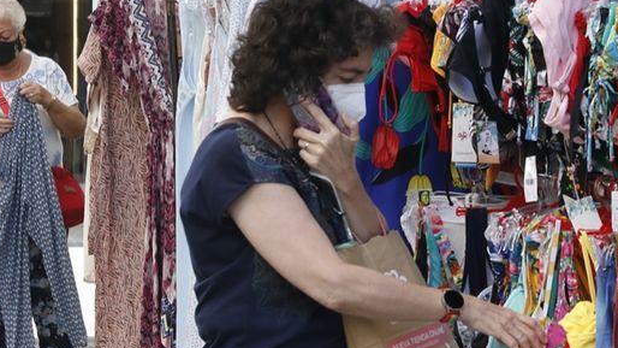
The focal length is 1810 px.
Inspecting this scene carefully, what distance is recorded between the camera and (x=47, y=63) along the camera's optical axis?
881 cm

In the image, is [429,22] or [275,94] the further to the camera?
[429,22]

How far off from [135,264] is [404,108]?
2.64 m

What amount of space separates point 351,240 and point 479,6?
40.8 inches

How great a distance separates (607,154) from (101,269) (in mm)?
3570

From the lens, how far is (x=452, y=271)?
16.2ft

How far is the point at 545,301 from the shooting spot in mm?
4551

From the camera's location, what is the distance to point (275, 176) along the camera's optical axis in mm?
3695

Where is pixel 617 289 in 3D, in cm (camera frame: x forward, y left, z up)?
(432, -74, -28)

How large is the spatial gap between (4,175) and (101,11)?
170 cm

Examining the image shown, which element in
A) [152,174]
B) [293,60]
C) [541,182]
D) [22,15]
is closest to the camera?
[293,60]

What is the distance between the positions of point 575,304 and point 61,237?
180 inches

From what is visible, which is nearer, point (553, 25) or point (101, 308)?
point (553, 25)

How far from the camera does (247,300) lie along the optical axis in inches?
146

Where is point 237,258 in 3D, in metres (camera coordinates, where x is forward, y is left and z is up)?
(3.73, 0.15, -0.17)

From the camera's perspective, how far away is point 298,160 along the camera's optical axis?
12.6ft

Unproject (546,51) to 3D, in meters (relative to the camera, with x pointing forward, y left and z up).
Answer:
(4.40, -0.58, 0.30)

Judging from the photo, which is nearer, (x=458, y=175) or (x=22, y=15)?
(x=458, y=175)

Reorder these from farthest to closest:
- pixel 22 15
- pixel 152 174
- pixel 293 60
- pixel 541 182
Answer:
pixel 22 15 > pixel 152 174 > pixel 541 182 > pixel 293 60

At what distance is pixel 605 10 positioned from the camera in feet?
14.1

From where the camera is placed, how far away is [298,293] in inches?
147

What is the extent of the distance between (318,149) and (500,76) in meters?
1.01

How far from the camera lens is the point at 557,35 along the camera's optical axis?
4387mm
